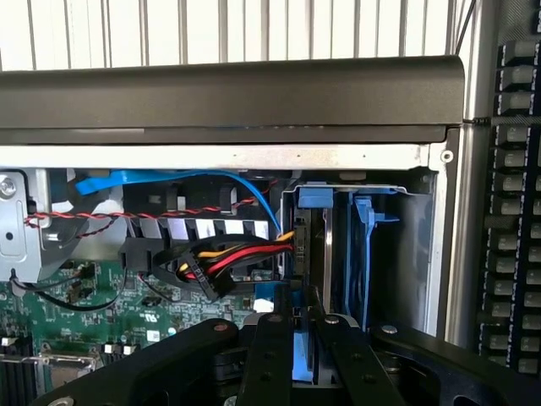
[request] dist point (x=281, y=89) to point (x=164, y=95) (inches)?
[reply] Straight line: 2.1 in.
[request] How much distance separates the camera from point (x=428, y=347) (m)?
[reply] 0.093 m or so.
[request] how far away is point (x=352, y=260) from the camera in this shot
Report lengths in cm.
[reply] I'd say 20.1 cm.
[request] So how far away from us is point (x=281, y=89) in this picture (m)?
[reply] 0.143 m or so.
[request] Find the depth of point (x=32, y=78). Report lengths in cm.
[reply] 16.2 cm or so.
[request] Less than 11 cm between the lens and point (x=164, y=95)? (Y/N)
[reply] N
